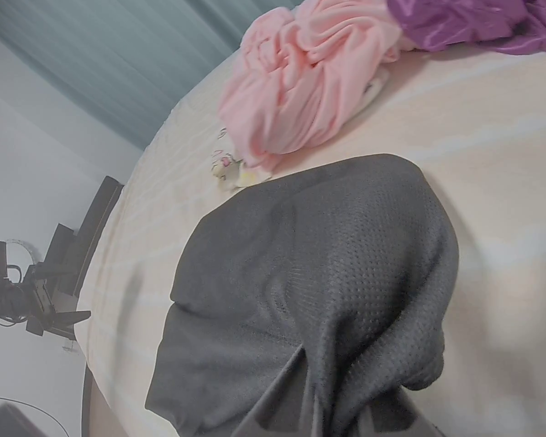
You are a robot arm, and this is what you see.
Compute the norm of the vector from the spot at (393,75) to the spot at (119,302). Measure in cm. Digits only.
60.4
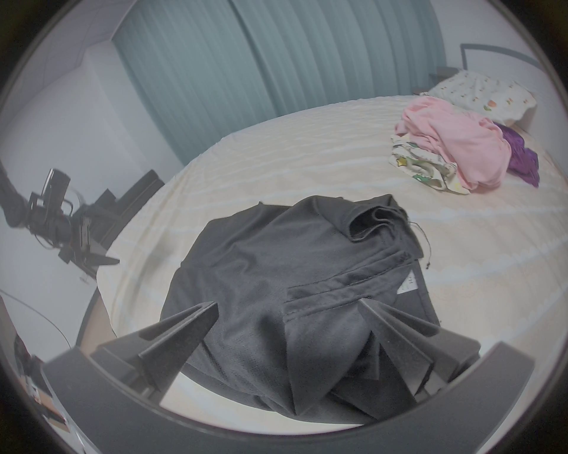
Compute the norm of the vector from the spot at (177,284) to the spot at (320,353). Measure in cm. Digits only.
21.2
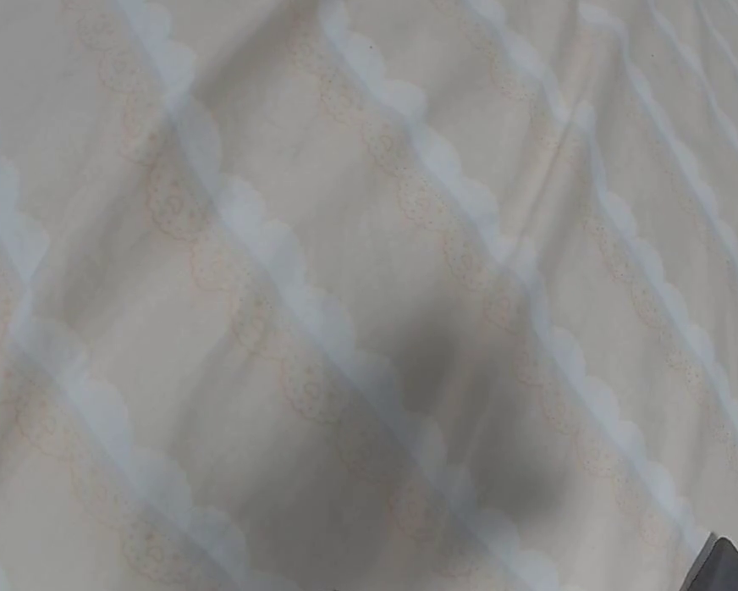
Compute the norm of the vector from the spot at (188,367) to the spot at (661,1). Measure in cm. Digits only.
36.4
